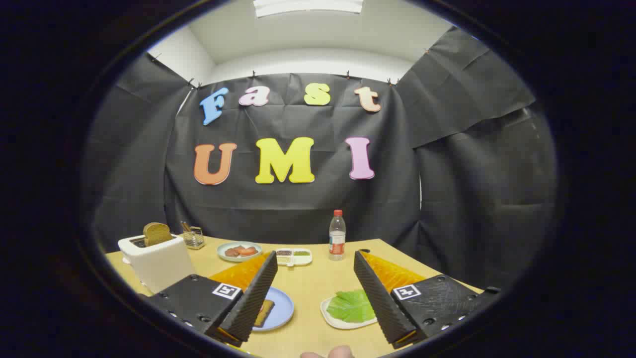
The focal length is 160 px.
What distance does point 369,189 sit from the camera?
3.238 ft

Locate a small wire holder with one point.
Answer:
(194,237)

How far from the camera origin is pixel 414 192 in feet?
3.086

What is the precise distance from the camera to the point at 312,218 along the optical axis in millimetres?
912

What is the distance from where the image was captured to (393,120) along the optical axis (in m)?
1.029

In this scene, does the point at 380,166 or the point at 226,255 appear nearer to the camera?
the point at 226,255

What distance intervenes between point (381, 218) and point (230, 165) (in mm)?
1032

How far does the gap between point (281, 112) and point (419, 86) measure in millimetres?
1042

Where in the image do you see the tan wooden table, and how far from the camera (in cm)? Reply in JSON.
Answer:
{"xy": [308, 288], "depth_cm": 34.2}

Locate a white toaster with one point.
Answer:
[156,266]

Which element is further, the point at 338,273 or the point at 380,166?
the point at 380,166

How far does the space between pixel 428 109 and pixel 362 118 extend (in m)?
0.489

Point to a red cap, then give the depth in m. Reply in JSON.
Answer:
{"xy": [338, 213], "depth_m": 0.580}

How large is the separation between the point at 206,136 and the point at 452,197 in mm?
1627

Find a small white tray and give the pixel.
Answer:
(332,319)

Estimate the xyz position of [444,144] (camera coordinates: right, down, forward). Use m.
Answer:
(0.711, -0.248, 0.702)

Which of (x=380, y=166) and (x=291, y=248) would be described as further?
(x=380, y=166)

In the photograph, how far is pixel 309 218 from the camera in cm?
90.9

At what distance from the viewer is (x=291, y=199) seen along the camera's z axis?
91.2cm

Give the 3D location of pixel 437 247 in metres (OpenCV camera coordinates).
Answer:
(0.695, 0.461, 0.700)

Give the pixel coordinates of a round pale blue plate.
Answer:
(280,311)

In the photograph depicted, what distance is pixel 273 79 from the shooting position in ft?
3.266

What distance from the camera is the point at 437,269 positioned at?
0.626 meters
